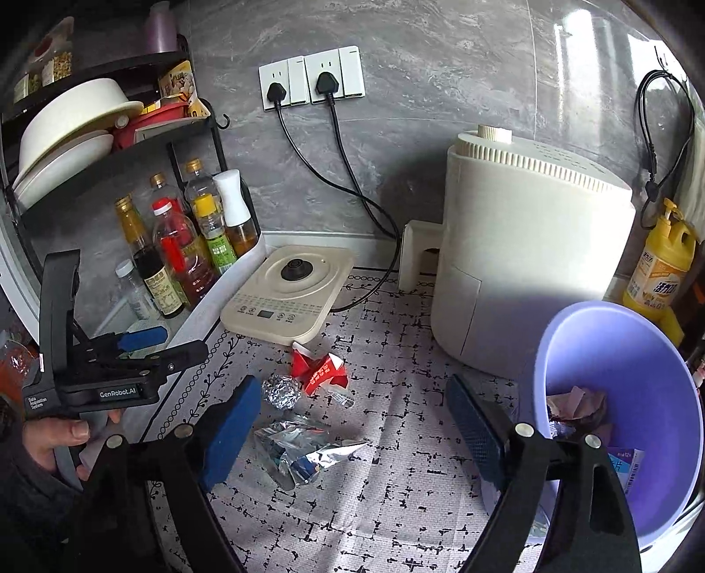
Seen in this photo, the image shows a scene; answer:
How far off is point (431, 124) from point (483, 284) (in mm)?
261

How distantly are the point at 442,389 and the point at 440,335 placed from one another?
0.219 feet

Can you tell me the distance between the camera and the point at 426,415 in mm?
276

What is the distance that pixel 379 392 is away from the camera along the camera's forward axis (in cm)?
30.6

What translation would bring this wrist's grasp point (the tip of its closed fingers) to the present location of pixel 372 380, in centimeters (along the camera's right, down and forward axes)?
(2.4, 5.8, 19.0)

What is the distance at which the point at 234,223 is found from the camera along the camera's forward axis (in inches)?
18.00

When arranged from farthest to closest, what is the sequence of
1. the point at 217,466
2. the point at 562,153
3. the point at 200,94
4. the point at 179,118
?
1. the point at 200,94
2. the point at 179,118
3. the point at 562,153
4. the point at 217,466

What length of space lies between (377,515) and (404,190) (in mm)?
441

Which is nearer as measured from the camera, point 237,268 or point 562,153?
point 562,153

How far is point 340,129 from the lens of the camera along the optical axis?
0.366 meters

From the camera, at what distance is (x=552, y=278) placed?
0.610 feet

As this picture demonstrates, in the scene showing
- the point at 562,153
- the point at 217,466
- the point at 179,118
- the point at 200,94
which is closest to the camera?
the point at 217,466

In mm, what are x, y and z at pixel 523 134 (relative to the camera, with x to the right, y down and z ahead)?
(251, -246, 280)

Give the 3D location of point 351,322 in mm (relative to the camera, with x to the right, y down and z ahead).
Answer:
(-1, 29, 395)

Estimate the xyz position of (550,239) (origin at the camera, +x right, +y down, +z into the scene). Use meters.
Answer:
(0.157, -0.050, 0.169)

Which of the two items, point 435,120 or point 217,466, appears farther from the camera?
point 435,120

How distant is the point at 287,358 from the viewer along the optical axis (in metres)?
0.356

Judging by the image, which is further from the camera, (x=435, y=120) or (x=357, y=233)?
(x=357, y=233)

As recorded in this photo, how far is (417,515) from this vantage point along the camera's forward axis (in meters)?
0.193

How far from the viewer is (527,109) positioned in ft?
0.828

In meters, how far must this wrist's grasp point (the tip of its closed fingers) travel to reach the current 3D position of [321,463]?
0.165

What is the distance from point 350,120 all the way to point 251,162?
0.209 m

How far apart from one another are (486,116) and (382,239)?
0.279 m

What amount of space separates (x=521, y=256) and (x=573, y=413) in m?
0.156

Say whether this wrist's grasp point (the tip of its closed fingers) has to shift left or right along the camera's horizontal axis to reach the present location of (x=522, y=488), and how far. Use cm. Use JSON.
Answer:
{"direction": "right", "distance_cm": 4.4}

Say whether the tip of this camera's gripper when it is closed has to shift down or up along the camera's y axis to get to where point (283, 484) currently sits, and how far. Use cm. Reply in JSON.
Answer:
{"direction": "down", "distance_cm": 13.2}

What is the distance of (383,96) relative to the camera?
0.312 meters
